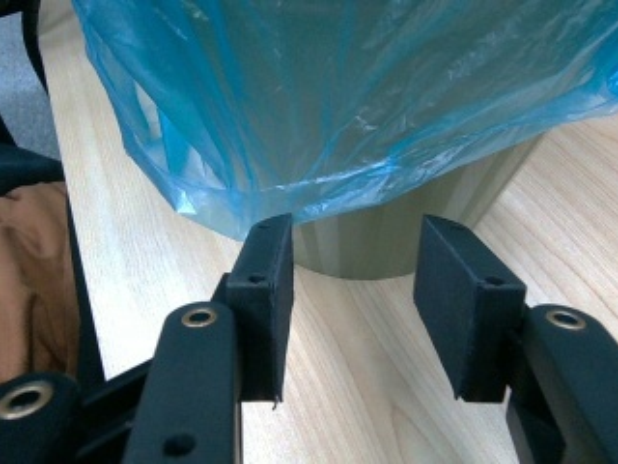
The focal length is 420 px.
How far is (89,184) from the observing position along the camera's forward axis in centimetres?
28.6

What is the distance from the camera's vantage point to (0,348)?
240mm

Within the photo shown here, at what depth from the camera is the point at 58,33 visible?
381 millimetres

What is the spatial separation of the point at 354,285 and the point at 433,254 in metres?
0.143

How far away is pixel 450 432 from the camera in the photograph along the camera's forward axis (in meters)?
0.193

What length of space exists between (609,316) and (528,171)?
99 millimetres

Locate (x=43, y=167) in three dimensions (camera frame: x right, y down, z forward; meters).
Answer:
(-0.276, -0.067, 0.437)

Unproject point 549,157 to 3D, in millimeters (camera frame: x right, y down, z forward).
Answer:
(157, -49, 271)

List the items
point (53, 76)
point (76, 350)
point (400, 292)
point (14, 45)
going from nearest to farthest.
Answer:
point (400, 292)
point (76, 350)
point (53, 76)
point (14, 45)

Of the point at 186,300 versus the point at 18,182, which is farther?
the point at 18,182

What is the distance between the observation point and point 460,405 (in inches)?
7.86

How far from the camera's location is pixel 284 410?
0.666 feet

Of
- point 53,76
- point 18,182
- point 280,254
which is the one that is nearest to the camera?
point 280,254

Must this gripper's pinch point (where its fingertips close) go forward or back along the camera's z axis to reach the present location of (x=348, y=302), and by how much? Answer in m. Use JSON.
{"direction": "forward", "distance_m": 0.118}

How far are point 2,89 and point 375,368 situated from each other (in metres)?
1.499

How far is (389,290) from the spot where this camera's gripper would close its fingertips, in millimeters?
127

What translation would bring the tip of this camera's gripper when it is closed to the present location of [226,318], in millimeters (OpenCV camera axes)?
(-24, 8, -43)

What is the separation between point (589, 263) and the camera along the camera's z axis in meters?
0.232

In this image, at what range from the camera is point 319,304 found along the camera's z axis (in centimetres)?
23.1

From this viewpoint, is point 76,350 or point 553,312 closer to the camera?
point 553,312

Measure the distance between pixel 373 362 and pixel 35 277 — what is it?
239 millimetres

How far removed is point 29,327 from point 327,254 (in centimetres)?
19.0

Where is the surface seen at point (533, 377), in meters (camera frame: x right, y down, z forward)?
(0.037, 0.024, 0.067)

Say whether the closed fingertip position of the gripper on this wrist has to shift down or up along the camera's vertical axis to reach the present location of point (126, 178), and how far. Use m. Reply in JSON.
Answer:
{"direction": "up", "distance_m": 0.043}

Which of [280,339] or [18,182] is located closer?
[280,339]

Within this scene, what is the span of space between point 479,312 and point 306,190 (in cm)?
6.7

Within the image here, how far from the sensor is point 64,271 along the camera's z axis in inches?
12.44
